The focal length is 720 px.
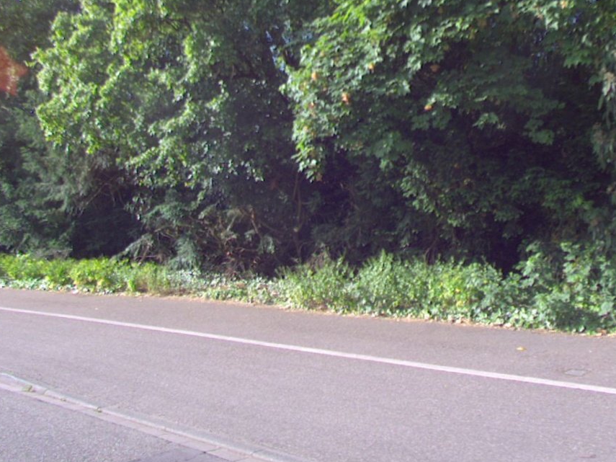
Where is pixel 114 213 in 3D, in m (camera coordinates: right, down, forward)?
(-5.44, -0.47, 20.42)

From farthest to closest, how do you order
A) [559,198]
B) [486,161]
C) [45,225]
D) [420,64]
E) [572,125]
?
[45,225], [486,161], [572,125], [559,198], [420,64]

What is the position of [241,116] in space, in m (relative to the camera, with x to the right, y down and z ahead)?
(-1.08, -1.82, 11.76)

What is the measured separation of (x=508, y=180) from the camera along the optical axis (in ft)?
32.3

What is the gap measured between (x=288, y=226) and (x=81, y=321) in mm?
4126

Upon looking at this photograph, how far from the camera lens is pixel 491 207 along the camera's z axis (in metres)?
9.68

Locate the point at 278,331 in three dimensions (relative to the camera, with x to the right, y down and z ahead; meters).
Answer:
(-0.39, 1.32, 9.89)

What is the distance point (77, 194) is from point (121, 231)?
10.9 ft

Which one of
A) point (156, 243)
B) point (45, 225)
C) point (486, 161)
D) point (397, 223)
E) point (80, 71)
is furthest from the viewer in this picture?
point (45, 225)

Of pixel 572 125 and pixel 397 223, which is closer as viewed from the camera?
pixel 572 125

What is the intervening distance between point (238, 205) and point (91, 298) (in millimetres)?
3952

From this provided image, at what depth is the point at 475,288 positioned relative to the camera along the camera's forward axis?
9.01m

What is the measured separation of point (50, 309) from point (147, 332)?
17.0ft

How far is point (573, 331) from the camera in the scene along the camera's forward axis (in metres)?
7.74

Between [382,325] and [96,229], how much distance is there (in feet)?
42.3

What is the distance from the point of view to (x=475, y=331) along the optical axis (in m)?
8.60

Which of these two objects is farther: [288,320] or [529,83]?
[288,320]

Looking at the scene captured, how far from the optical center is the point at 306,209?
44.1ft

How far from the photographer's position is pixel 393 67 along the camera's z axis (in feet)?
28.8

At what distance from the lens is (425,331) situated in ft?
29.4

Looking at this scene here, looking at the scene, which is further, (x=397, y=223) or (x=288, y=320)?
(x=397, y=223)

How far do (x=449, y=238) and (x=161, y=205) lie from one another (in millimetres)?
9336

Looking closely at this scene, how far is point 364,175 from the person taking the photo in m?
12.5
